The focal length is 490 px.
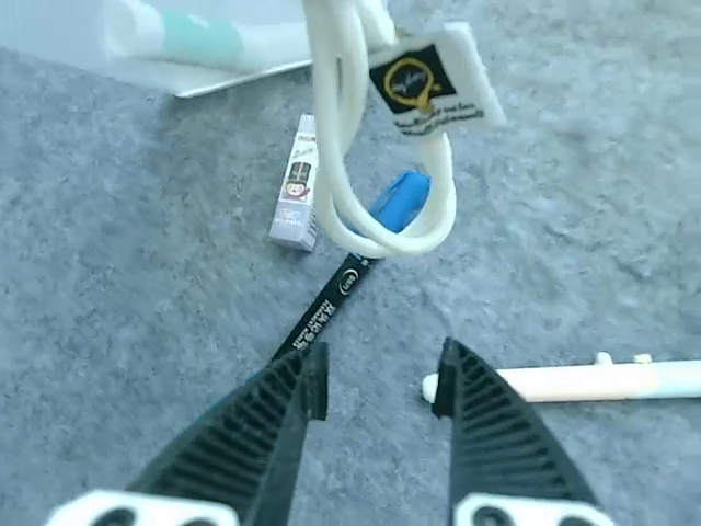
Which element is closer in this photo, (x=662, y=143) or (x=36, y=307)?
(x=662, y=143)

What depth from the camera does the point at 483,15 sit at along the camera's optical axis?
22.7 cm

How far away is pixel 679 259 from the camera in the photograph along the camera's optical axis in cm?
17.9

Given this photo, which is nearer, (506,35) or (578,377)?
(578,377)

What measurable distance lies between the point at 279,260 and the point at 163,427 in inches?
3.60

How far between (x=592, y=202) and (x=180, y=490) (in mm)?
174

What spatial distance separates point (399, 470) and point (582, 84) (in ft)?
0.56

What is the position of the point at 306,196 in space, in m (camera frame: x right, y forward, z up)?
(-0.025, 0.215, 0.029)

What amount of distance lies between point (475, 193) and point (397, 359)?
0.251 ft

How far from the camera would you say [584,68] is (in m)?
0.21

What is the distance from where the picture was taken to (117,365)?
0.24 metres

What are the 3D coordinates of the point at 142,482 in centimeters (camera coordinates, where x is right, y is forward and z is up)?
(-3.5, 7.9, -3.5)

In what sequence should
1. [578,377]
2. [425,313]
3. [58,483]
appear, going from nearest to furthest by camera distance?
[578,377] → [425,313] → [58,483]

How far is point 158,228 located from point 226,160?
49 mm

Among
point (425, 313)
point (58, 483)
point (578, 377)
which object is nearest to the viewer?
point (578, 377)

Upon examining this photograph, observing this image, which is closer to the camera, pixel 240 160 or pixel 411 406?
pixel 411 406

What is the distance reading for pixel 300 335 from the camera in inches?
8.08

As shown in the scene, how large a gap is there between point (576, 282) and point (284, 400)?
0.13 m

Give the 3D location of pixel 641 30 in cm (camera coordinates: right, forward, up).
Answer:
(11.5, 20.4, 9.7)

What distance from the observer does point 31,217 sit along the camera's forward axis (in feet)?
0.92

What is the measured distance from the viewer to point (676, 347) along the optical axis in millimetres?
172

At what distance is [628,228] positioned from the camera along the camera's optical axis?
18.6 centimetres

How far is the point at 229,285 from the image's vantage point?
0.759ft
